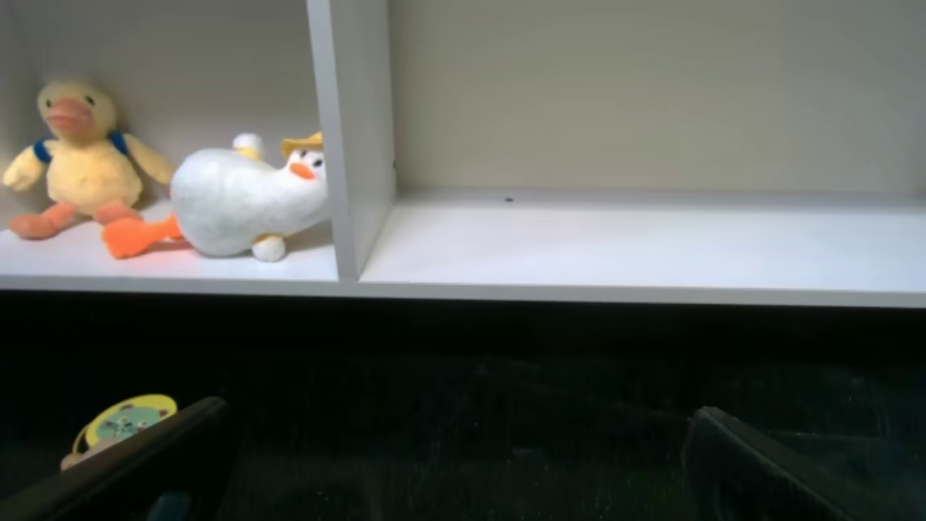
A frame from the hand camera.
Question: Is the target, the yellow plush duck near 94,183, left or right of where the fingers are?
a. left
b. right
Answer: a. left

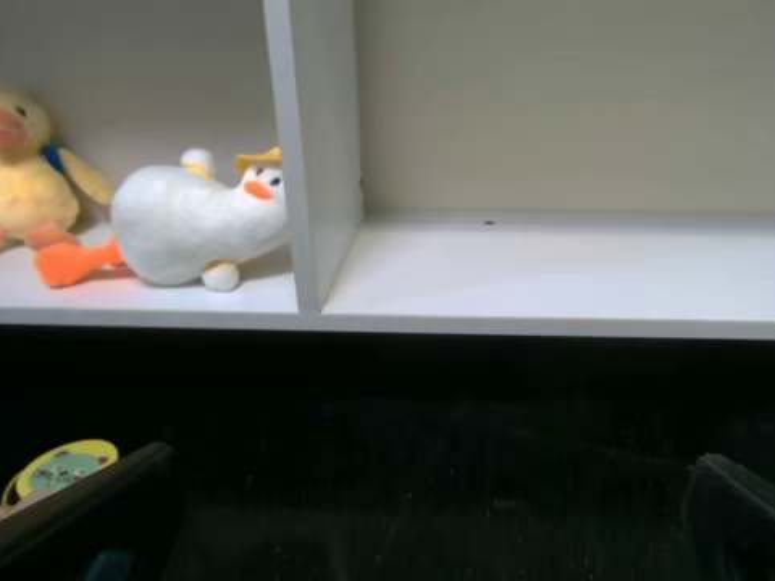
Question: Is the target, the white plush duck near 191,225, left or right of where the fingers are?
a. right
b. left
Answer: b. left

